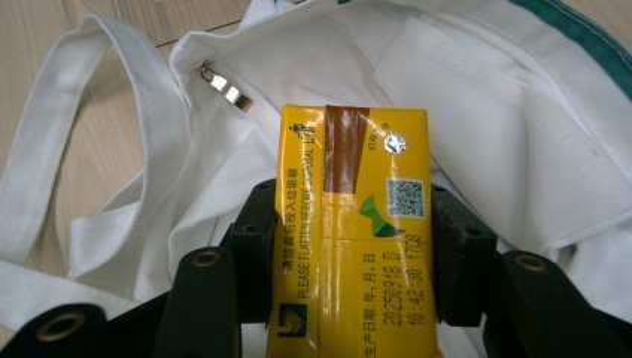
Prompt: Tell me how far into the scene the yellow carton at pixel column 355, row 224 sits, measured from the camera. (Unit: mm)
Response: 72 mm.

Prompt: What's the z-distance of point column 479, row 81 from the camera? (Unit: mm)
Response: 169 mm.

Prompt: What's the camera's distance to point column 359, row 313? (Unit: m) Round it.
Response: 0.07 m.

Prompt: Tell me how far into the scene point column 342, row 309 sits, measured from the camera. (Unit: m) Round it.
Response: 0.07 m.

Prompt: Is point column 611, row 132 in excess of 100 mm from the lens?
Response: Yes.

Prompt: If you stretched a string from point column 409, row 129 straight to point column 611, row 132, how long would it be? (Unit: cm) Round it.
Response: 13 cm.

